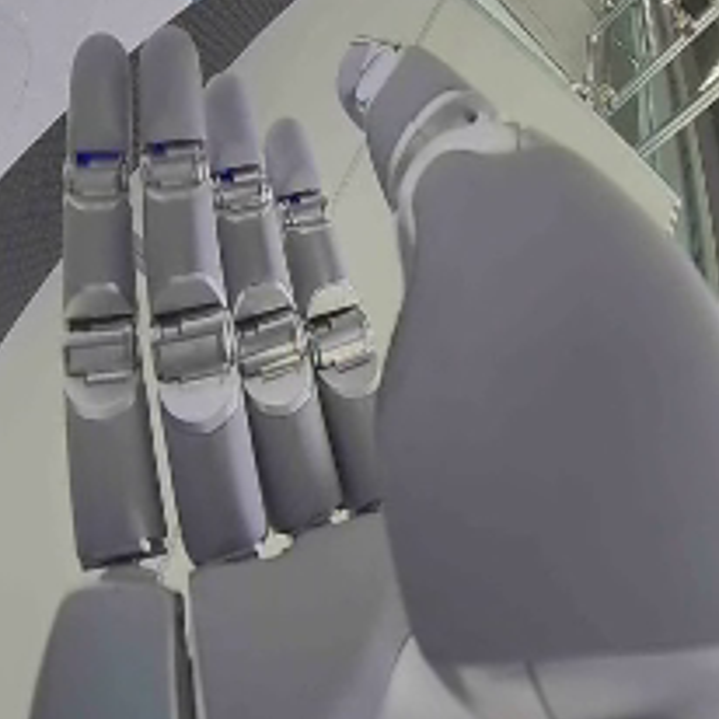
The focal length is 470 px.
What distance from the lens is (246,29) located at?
0.431 meters

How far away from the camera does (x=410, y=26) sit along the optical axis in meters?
0.893

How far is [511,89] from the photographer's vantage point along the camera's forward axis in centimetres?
94.6

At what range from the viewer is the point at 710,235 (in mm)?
1650

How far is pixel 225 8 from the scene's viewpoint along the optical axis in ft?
1.150

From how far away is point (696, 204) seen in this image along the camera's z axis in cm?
168.3

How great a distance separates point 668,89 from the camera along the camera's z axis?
6.311 feet

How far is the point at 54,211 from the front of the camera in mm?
278
